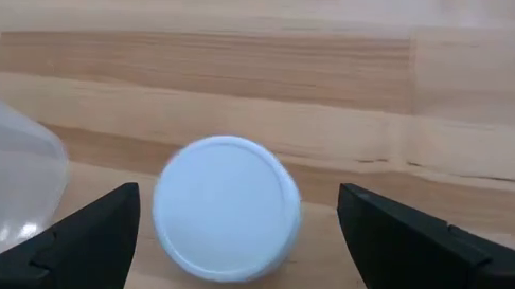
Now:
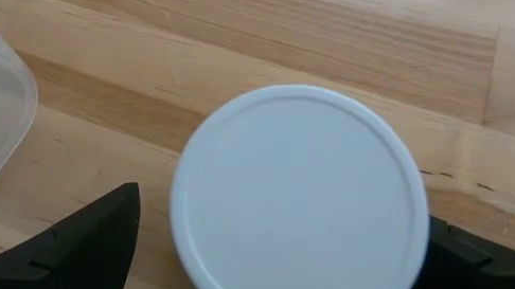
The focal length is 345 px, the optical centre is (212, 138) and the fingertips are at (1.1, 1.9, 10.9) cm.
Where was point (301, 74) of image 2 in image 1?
[257, 101]
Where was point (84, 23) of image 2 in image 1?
[91, 93]
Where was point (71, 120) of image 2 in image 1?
[95, 169]
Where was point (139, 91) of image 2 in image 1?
[140, 138]
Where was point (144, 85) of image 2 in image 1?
[143, 132]
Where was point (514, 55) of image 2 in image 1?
[429, 50]
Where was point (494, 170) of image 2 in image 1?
[420, 150]
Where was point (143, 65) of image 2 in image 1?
[139, 117]
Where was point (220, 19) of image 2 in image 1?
[190, 69]
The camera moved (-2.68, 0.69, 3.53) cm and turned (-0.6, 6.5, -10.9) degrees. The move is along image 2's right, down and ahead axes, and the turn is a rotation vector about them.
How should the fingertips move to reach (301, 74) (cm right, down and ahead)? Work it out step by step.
Same point in image 1: (257, 101)
Lens distortion: small
Corrected for the turn = (257, 101) rotated by (0.6, -6.5, 10.9) degrees = (224, 103)
Disparity in x = 224 - 301 = -77 px
Pixels from centre = 224 - 212 = 12 px
Depth = (focal length * move right - pixels from centre * move ahead) / disparity = (345 * (-2.68) - 12 * 3.53) / (-77) = (-924.6 - 42.36) / (-77) = -966.96 / (-77) = 12.6 cm
Right of the camera = (x - centre x) * depth / focal length = (301 - 212) * 12.6 / 345 = 3.3 cm
Down from the camera = (y - centre y) * depth / focal length = (74 - 138) * 12.6 / 345 = -2.3 cm
Offset = (right, down, depth) - fingertips = (3.3, -2.3, 12.6) - (1.1, 1.9, 10.9) = (2.2, -4.2, 1.7) cm
Between the fingers? no
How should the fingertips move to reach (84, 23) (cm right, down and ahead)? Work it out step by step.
Same point in image 1: (91, 93)
Lens distortion: small
Corrected for the turn = (91, 93) rotated by (0.6, -6.5, 10.9) degrees = (57, 60)
Disparity in y = 60 - 23 = 37 px
Pixels from centre = 60 - 138 = -78 px
Depth = (focal length * move down - pixels from centre * move ahead) / disparity = (345 * 0.69 - (-78) * 3.53) / 37 = (238.05 - (-275.34)) / 37 = 513.39 / 37 = 13.9 cm
Right of the camera = (x - centre x) * depth / focal length = (84 - 212) * 13.9 / 345 = -5.2 cm
Down from the camera = (y - centre y) * depth / focal length = (23 - 138) * 13.9 / 345 = -4.6 cm
Offset = (right, down, depth) - fingertips = (-5.2, -4.6, 13.9) - (1.1, 1.9, 10.9) = (-6.3, -6.5, 3.0) cm
Between the fingers? no
